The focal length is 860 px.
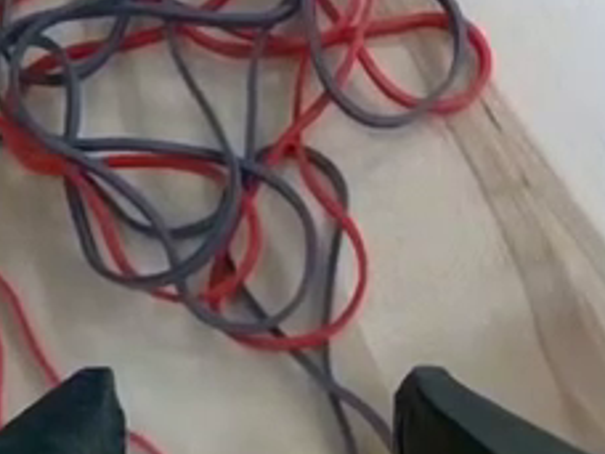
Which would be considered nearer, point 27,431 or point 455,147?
point 27,431

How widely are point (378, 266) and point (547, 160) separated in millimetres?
43

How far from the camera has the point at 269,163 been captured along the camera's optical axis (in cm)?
18.1

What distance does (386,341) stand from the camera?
0.173 metres

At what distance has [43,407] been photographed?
0.087 m

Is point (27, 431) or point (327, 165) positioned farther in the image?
point (327, 165)

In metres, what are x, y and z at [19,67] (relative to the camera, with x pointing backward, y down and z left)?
(-0.184, -0.035, 0.062)

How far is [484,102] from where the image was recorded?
0.628 feet

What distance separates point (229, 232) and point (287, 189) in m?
0.015

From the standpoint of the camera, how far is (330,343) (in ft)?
0.562

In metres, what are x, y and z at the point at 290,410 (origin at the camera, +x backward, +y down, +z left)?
(-0.167, 0.036, 0.003)

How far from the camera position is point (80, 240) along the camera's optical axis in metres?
0.175

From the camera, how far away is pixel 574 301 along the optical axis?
177 mm

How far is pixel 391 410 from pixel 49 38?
0.106 m

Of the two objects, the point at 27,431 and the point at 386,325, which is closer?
the point at 27,431

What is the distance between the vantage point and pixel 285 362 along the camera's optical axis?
0.558 ft

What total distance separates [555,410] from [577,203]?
1.69 inches

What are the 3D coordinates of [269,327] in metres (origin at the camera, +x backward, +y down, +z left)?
(-0.169, 0.020, 0.007)

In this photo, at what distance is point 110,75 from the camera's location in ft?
0.619

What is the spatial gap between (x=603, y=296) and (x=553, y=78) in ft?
0.159

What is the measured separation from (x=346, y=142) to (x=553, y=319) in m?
0.055
